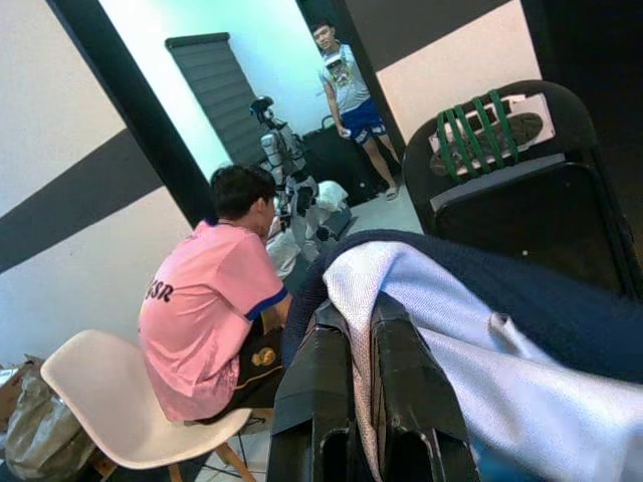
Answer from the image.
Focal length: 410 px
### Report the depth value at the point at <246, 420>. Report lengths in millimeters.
approximately 1022 mm

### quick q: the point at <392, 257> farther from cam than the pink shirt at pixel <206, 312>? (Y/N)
N

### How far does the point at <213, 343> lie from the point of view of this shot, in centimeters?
approximately 102 cm

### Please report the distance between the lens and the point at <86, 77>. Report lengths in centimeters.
approximately 116 cm

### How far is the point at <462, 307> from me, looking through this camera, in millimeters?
approximately 104 mm

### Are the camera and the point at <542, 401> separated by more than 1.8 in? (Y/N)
Y

